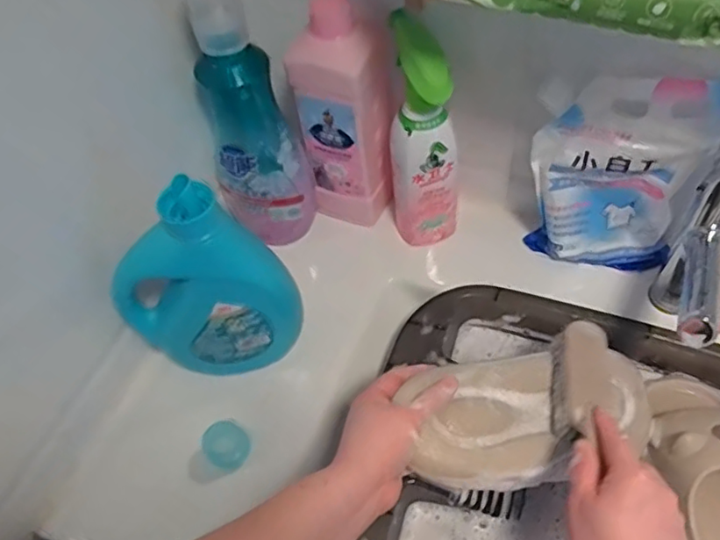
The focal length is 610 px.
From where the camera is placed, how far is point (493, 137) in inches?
27.34

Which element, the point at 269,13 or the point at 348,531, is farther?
the point at 269,13

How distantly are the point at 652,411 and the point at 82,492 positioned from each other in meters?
0.56

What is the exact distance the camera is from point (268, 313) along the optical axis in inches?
22.54

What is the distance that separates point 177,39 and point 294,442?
1.280 ft

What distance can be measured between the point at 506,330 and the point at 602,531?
316mm

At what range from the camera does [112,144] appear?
1.870 ft

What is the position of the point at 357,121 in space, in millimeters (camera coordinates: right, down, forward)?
(0, -144, 627)

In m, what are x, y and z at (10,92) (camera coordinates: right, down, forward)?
(-0.247, -0.123, 0.481)

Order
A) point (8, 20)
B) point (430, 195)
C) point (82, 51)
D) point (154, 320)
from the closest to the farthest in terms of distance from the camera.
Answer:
point (8, 20)
point (82, 51)
point (154, 320)
point (430, 195)

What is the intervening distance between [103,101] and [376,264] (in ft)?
1.01

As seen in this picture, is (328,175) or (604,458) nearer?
(604,458)

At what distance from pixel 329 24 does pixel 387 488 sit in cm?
41.2

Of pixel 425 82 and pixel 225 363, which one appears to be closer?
pixel 425 82

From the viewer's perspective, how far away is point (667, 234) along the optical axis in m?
0.63

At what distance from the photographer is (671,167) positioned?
1.830ft

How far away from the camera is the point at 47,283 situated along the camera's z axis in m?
0.54

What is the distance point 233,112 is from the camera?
62.2cm

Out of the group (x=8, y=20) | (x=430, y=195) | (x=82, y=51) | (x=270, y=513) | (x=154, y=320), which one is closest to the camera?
(x=270, y=513)

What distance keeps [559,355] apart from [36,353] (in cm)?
44.8

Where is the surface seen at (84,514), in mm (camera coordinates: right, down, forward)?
(-262, 236, 587)

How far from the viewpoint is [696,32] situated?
1.226 feet

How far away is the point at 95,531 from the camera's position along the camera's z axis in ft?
1.93
